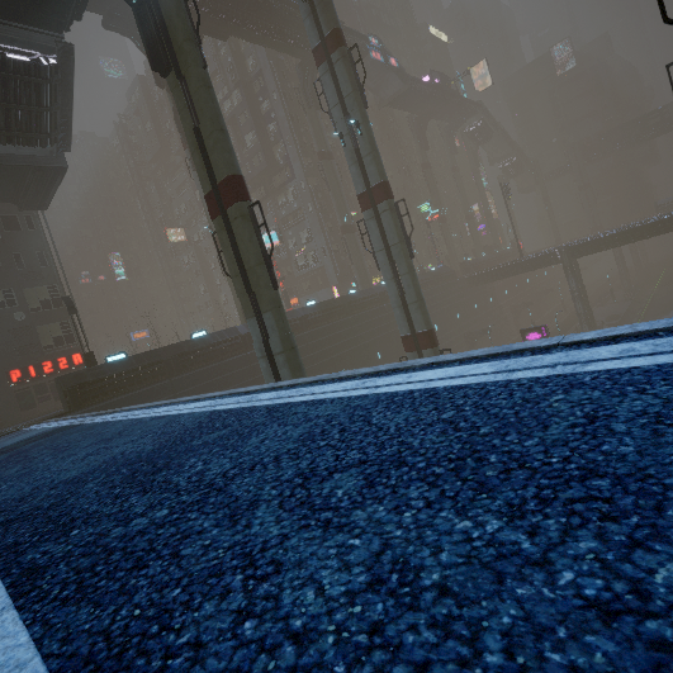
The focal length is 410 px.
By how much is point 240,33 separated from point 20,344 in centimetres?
3399

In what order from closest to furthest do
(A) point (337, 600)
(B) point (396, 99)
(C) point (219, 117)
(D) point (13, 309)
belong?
(A) point (337, 600) → (C) point (219, 117) → (D) point (13, 309) → (B) point (396, 99)

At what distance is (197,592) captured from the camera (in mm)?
1558

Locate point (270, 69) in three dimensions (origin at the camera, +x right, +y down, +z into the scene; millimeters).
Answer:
(-8503, -34448, 51302)

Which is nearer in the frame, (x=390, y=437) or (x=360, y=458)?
(x=360, y=458)

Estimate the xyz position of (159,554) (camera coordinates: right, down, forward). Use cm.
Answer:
(-85, 104, 197)

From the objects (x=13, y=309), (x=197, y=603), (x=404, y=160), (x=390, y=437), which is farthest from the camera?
(x=404, y=160)

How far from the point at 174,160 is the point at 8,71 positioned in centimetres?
5808

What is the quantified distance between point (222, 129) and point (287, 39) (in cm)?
3281

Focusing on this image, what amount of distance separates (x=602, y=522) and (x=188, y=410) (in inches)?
260

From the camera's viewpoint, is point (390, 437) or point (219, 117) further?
point (219, 117)

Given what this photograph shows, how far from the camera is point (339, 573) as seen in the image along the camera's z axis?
1.41 metres

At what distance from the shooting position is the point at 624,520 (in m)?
1.23

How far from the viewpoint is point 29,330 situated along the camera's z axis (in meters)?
28.8

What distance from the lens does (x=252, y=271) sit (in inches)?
636

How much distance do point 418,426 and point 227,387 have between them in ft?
90.2

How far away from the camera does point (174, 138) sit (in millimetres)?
66648

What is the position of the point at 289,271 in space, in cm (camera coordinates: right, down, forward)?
(-720, -996, 6176)

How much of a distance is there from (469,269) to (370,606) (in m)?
64.4

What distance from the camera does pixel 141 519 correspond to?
2510mm

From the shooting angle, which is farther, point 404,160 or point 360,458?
point 404,160

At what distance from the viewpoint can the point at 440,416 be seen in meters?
2.64

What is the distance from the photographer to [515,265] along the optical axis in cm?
5230
